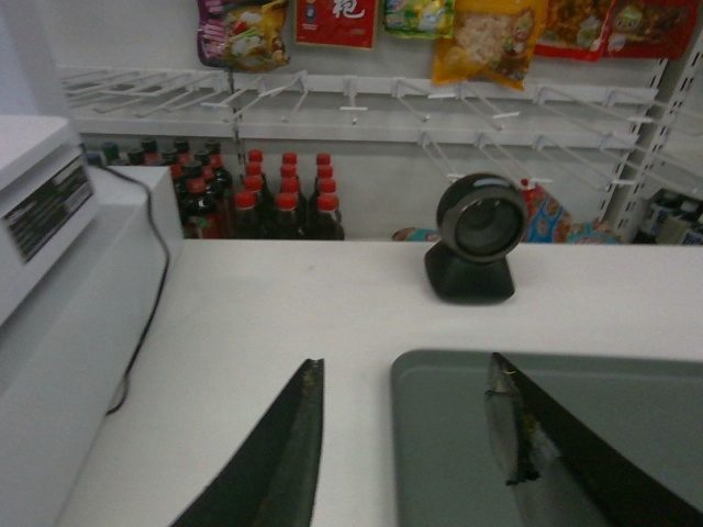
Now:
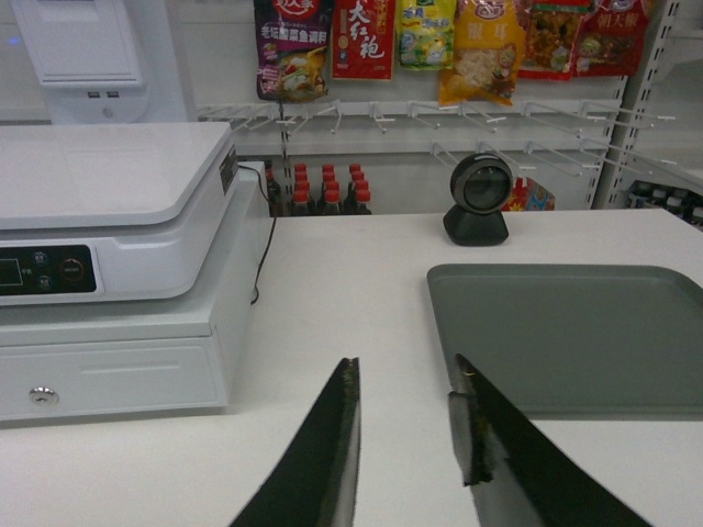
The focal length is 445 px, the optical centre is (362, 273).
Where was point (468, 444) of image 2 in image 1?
on the gripper
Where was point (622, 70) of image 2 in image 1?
[664, 52]
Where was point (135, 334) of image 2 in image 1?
out of view
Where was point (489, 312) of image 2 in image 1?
[482, 448]
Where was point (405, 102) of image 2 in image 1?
[390, 79]
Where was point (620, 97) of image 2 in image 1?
[655, 85]
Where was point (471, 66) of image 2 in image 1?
[476, 36]
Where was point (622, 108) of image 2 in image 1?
[656, 100]
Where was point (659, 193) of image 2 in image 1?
[689, 207]
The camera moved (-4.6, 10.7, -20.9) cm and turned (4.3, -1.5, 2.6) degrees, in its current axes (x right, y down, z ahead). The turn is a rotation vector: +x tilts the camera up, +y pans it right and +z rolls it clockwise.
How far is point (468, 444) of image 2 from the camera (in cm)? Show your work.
In image 1: it moves with the camera, so can't triangulate
Estimated depth ≈ 8.9 cm
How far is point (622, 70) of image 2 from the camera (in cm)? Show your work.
In image 1: (664, 52)
Lens distortion: small
With the camera's turn undone = (664, 52) rotated by (-4.3, 1.5, -2.6) degrees = (661, 75)
Disparity in x = 661 - 622 = 39 px
Pixels from centre = 661 - 362 = 299 px
Depth = (focal length · move right - pixels from centre · move ahead) / disparity = (445 · (-4.6) - 299 · (-20.9)) / 39 = (-2047 - (-6249.1)) / 39 = 4202.1 / 39 = 107.7 cm
